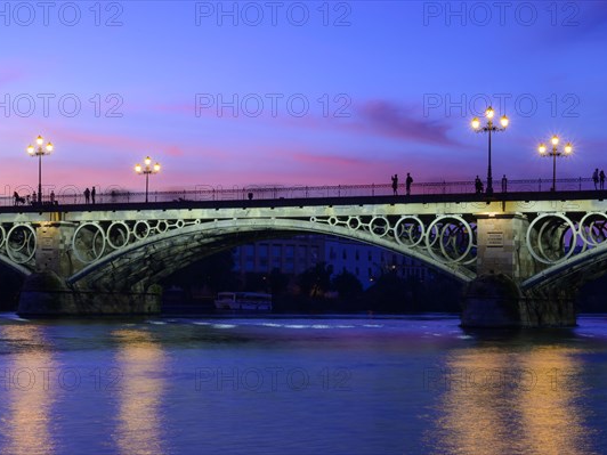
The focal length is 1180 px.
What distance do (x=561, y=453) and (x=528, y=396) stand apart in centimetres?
785

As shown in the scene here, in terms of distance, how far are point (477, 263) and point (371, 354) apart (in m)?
25.7

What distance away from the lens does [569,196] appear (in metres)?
61.5

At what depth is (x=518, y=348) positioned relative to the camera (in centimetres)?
4335

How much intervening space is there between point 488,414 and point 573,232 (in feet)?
136

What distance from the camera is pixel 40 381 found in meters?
27.1

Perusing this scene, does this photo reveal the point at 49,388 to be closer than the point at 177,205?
Yes

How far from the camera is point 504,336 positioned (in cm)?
5260

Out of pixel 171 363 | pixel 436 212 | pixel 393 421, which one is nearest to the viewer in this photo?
pixel 393 421

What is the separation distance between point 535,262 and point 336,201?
12592mm

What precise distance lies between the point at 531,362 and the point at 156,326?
33.0m

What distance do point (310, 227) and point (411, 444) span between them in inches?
2108

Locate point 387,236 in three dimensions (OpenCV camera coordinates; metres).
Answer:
(4.91, 0.53, 69.30)

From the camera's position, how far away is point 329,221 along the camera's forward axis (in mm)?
70871

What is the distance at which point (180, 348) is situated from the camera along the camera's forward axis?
4195 cm

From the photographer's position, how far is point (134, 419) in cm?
2026

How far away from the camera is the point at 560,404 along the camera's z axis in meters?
23.2

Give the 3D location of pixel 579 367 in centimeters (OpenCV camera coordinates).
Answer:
(779, 397, 3345)

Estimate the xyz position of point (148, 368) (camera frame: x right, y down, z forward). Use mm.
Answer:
(-4091, 3744, 31340)

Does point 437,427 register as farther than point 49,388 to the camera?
No

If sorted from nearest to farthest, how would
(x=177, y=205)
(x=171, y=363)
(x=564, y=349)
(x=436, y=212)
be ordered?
(x=171, y=363) < (x=564, y=349) < (x=436, y=212) < (x=177, y=205)

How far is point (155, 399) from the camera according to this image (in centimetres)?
2334

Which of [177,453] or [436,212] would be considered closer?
[177,453]
